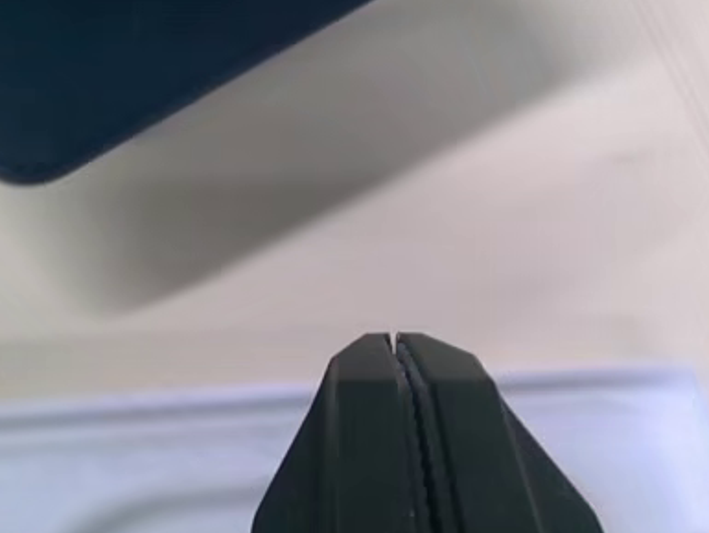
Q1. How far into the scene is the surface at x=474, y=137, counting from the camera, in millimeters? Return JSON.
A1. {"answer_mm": 199}

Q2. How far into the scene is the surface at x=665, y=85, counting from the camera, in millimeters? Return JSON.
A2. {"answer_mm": 226}

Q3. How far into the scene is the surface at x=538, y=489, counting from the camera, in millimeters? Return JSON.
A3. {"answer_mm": 68}

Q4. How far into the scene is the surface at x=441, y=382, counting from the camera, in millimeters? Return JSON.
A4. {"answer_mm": 76}

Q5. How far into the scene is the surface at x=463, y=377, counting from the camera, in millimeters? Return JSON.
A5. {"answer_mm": 78}

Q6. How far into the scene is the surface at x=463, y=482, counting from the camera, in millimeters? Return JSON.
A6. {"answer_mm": 65}

